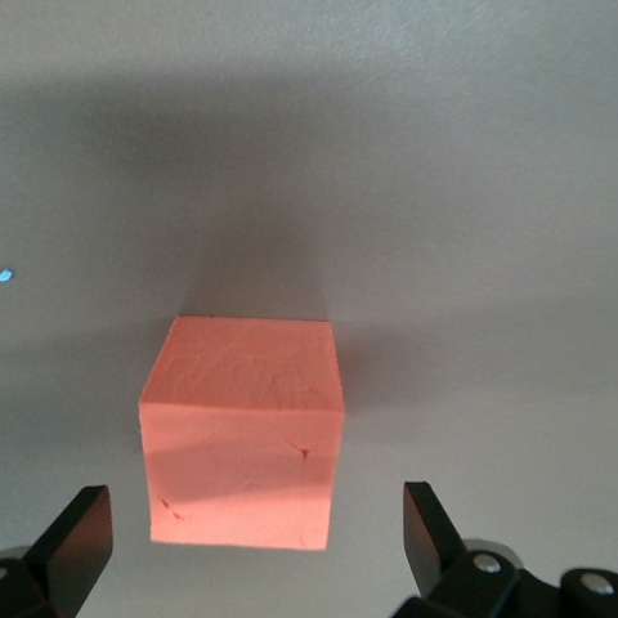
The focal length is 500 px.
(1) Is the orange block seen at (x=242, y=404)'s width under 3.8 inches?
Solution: Yes
